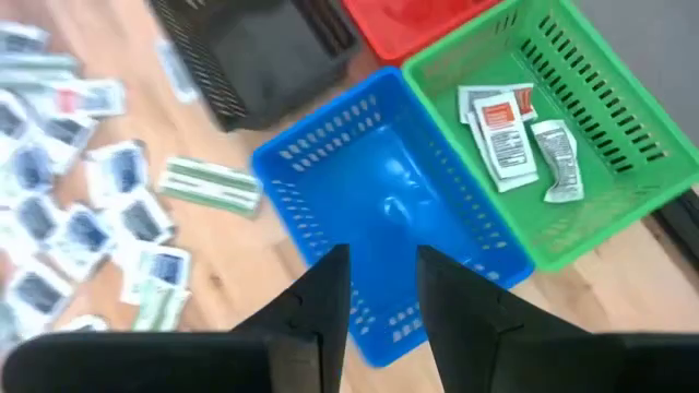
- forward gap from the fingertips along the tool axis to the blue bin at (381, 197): 6 inches.
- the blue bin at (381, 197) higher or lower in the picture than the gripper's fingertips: Higher.
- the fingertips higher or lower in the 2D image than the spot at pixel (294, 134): Lower.
